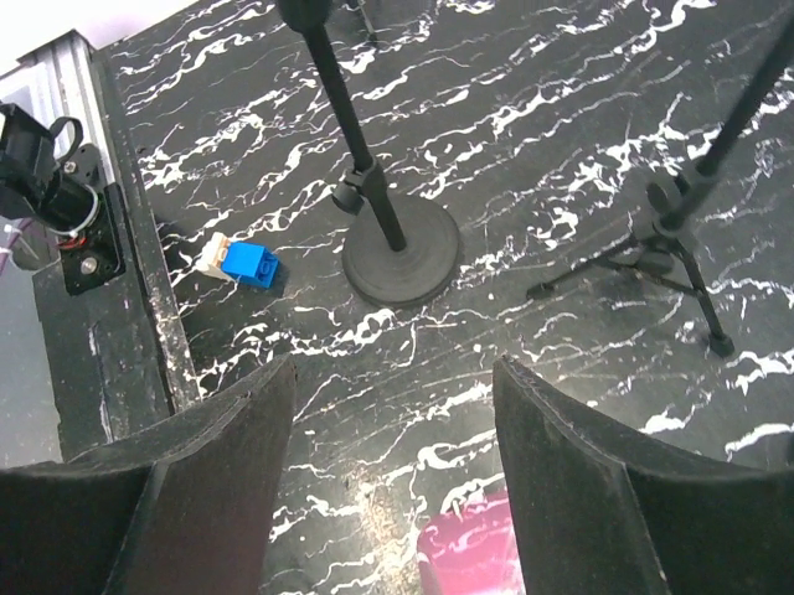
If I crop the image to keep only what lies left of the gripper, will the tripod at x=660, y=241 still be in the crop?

no

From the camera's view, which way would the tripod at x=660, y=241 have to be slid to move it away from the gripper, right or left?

right

